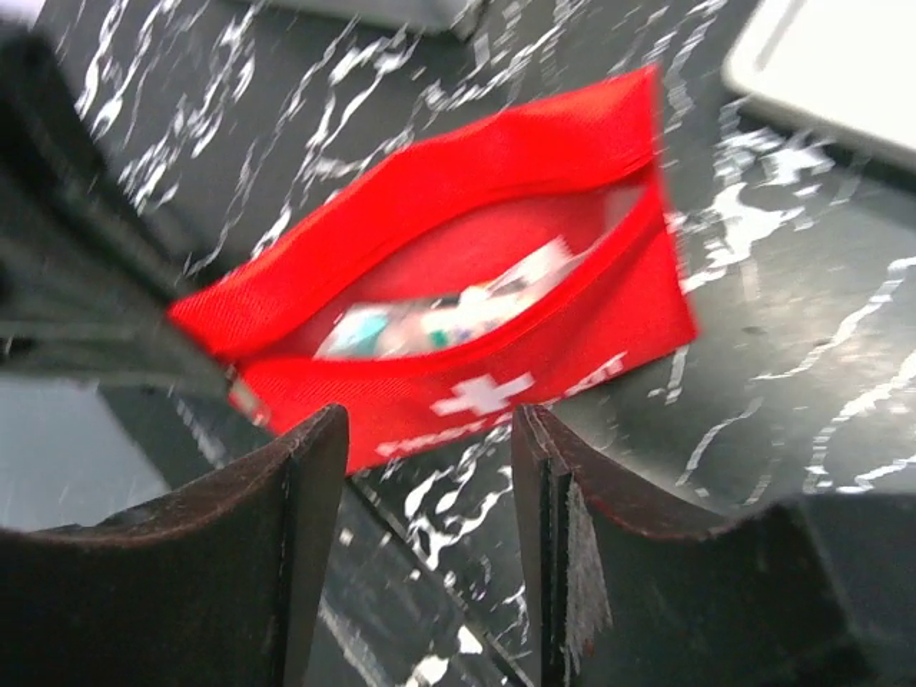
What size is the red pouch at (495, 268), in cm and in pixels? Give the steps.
Physical size ≈ 16.5 cm
Edge pixels: (239, 371), (664, 201)
Apparent size = sqrt((664 - 239)^2 + (371 - 201)^2) = 458 px
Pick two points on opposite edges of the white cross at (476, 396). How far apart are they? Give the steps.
Physical size ≈ 4.0 cm
Edge pixels: (431, 408), (532, 383)
Apparent size = sqrt((532 - 431)^2 + (408 - 383)^2) = 104 px
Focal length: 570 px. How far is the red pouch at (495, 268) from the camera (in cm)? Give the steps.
Depth = focal length * physical size / apparent size = 570 * 16.5 / 458 = 20.5 cm
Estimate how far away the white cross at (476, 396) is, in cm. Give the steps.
Depth = focal length * physical size / apparent size = 570 * 4.0 / 104 = 21.9 cm
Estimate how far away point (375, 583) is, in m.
0.33
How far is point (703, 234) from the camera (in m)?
0.26
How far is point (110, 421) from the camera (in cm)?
44.6
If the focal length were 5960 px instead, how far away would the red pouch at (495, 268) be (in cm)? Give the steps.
Depth = focal length * physical size / apparent size = 5960 * 16.5 / 458 = 214.7 cm
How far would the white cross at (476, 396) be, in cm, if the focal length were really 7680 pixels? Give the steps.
Depth = focal length * physical size / apparent size = 7680 * 4.0 / 104 = 295.4 cm
